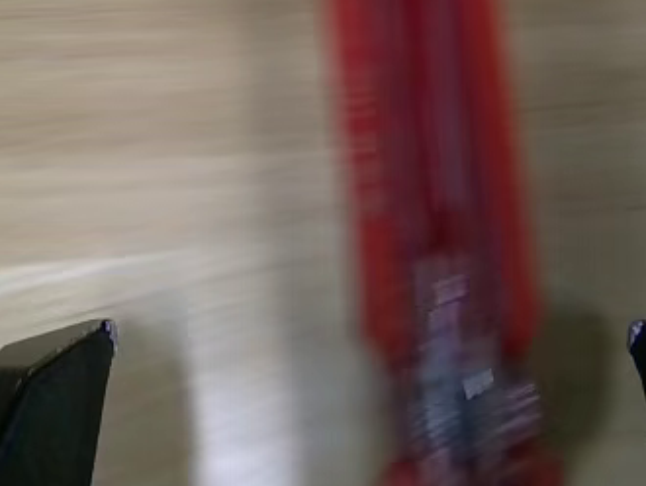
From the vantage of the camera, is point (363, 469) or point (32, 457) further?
point (363, 469)

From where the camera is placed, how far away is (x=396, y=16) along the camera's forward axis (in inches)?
3.66

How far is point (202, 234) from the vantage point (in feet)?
0.376

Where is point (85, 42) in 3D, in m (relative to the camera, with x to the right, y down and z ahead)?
(-0.036, -0.030, 0.119)

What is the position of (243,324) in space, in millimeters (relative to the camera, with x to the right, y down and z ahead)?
(-12, 12, 112)

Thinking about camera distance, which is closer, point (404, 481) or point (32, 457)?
point (32, 457)

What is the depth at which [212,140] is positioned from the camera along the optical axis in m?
0.117

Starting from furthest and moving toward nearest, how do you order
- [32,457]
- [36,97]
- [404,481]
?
[36,97], [404,481], [32,457]

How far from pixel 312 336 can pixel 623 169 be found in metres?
0.052

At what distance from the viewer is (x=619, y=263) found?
0.113m

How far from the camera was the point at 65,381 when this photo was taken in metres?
0.084

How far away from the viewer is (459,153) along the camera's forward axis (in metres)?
0.094

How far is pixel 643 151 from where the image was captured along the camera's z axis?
0.116 m

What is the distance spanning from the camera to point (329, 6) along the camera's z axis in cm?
9.2

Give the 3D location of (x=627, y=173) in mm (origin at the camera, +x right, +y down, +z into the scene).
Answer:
(45, -10, 116)

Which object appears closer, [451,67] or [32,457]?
[32,457]

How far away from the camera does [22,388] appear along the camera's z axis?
75mm

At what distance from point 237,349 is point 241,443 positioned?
0.045 feet

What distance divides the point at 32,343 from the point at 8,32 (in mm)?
55

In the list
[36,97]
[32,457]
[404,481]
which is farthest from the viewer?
[36,97]

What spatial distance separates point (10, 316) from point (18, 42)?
4.2 centimetres

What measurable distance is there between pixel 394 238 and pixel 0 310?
2.38 inches
